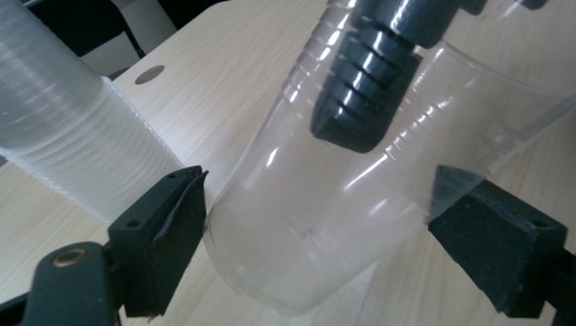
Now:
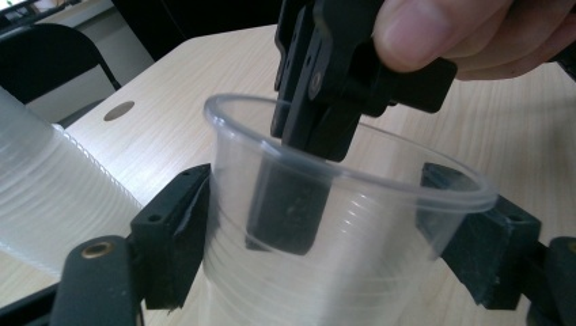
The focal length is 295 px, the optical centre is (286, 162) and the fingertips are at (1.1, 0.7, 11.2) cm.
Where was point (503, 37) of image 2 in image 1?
out of view
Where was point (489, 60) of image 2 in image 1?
out of view
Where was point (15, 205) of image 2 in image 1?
[70, 152]
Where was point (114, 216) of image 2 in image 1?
[157, 170]
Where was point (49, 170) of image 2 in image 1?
[99, 120]
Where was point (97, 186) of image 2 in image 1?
[141, 140]
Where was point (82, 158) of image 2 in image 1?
[128, 111]
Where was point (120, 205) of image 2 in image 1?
[162, 160]
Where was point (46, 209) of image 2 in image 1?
[98, 158]
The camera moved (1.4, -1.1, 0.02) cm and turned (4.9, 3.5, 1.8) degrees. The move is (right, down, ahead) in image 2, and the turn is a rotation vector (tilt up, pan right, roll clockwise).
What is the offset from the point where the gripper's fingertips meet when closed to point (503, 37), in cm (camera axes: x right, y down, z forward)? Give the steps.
Match in image 1: out of view, so can't triangulate
Depth ≈ 9.4 cm
Right of the camera = (x - centre x) * depth / focal length = (503 - 286) * 9.4 / 295 = 6.9 cm
Down from the camera = (y - centre y) * depth / focal length = (37 - 162) * 9.4 / 295 = -4.0 cm
Offset = (right, down, depth) - fingertips = (6.9, -4.0, 9.4) - (1.1, 0.7, 11.2) = (5.8, -4.7, -1.8) cm
Between the fingers? no
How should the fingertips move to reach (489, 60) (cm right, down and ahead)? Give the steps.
Match in image 1: out of view, so can't triangulate
Depth ≈ 10.1 cm
Right of the camera = (x - centre x) * depth / focal length = (489 - 286) * 10.1 / 295 = 7.0 cm
Down from the camera = (y - centre y) * depth / focal length = (60 - 162) * 10.1 / 295 = -3.5 cm
Offset = (right, down, depth) - fingertips = (7.0, -3.5, 10.1) - (1.1, 0.7, 11.2) = (5.9, -4.2, -1.1) cm
Between the fingers? no
